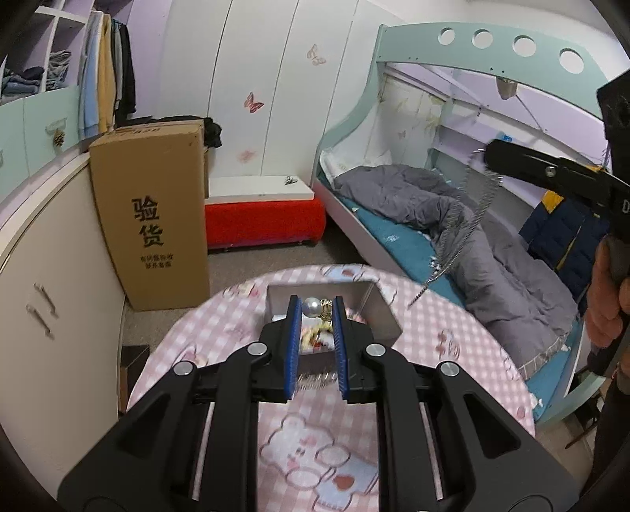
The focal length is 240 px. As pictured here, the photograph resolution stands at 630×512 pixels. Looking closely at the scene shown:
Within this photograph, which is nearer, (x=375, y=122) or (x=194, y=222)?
(x=194, y=222)

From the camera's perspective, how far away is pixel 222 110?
1.221 metres

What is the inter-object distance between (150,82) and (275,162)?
3.284 ft

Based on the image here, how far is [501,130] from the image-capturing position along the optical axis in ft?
4.408

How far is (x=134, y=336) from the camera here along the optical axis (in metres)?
0.832

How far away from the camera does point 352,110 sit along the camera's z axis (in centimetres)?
153.5

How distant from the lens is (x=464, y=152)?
67.09 inches

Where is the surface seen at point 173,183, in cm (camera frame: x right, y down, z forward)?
(-50.0, -21.1, 72.7)

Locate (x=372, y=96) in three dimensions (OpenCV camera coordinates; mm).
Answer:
(403, -1061, 1497)

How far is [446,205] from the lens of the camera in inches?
42.90

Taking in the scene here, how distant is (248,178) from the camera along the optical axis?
1.507 metres

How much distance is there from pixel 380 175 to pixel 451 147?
938mm

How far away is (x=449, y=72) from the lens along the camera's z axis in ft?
5.062

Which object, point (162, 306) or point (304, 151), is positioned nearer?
point (162, 306)

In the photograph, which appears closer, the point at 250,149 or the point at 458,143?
the point at 250,149

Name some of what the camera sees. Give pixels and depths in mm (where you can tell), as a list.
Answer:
- open grey metal box [377, 310]: 304 mm
- red bench [264, 224]: 1407 mm
- chain [456, 232]
- bunk bed [408, 244]: 1130 mm
- pearl earring [314, 307]: 129 mm
- cardboard box [154, 220]: 767 mm

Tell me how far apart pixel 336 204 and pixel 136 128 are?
117.0cm

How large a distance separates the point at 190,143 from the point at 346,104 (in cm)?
121.4
